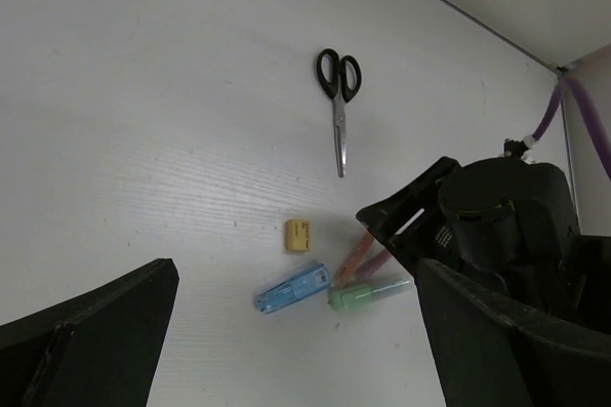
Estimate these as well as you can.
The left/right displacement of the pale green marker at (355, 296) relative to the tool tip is 5.3 centimeters to the right.
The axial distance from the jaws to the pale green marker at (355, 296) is 12.8 centimeters.
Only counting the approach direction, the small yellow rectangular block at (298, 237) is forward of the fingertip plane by 16.5 centimeters.
